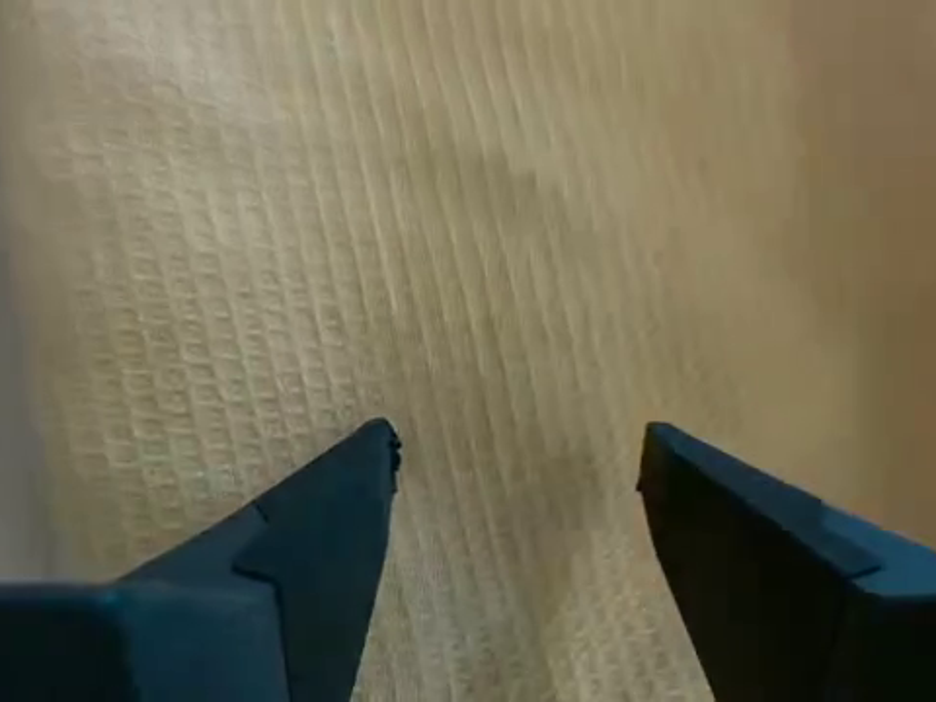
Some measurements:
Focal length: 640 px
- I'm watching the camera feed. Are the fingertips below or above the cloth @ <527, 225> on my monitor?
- below
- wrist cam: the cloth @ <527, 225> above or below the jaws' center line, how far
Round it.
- up: 4 cm
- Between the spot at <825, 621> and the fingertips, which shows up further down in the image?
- the spot at <825, 621>
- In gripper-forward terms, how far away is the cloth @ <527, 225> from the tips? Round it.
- about 3 cm
